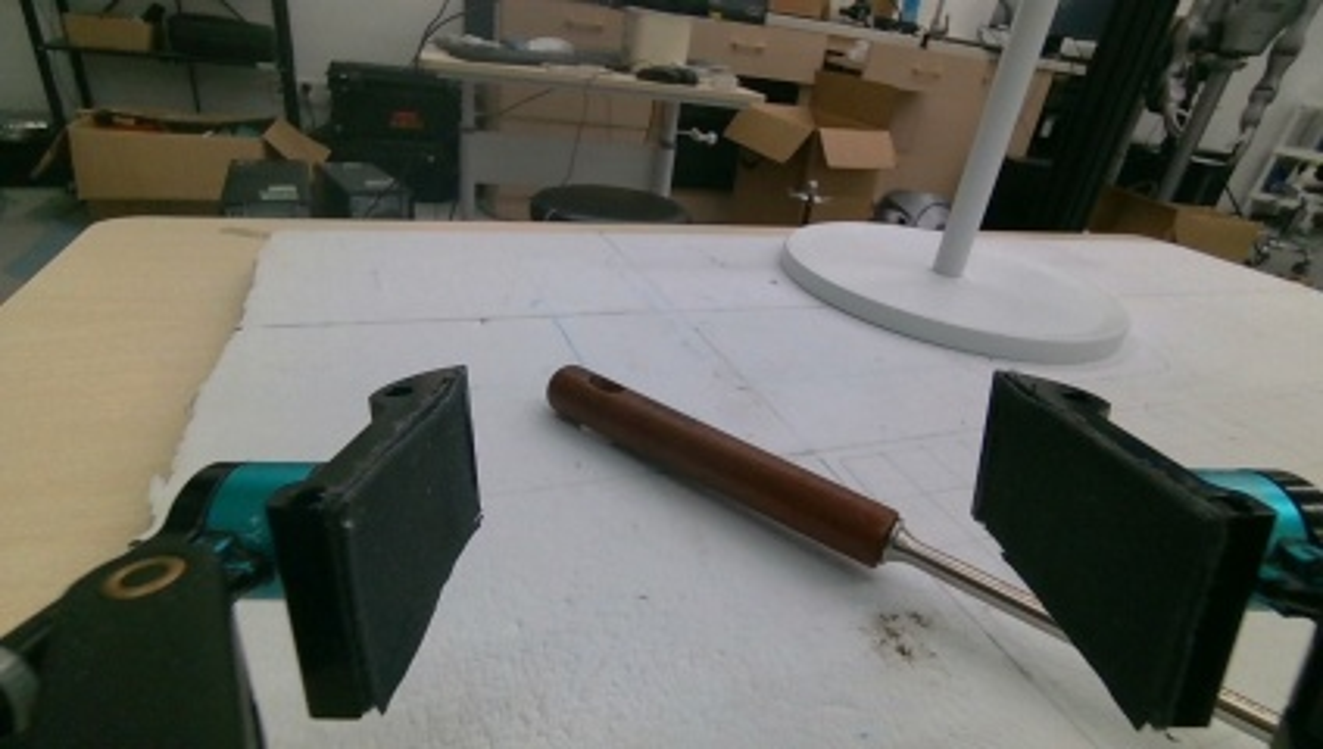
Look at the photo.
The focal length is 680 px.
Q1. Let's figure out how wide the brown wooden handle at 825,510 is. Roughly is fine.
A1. 16 millimetres

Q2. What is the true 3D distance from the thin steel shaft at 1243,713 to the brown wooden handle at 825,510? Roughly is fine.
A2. 97 millimetres

